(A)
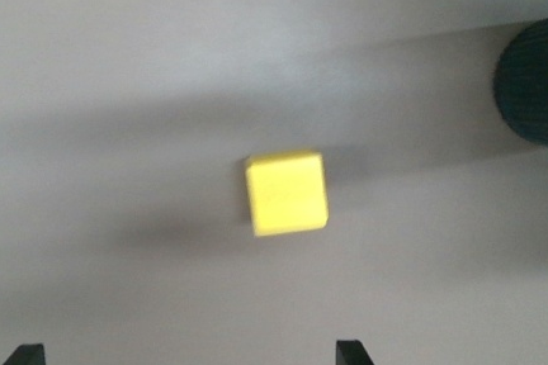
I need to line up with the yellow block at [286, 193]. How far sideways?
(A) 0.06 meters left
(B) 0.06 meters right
B
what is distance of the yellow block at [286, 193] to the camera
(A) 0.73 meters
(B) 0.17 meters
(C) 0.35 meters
C
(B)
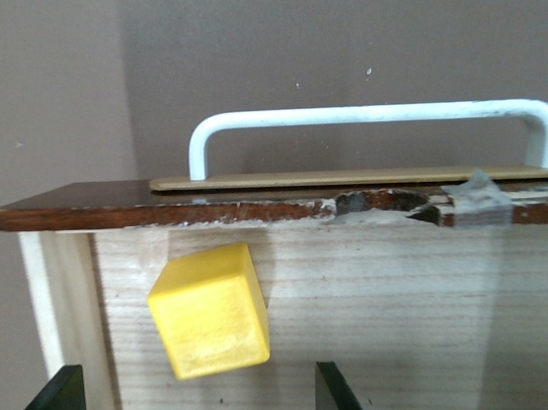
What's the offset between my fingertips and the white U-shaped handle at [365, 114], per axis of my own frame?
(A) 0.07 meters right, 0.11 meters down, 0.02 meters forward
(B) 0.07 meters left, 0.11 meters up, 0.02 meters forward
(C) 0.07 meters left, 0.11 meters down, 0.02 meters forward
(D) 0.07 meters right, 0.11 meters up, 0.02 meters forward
D
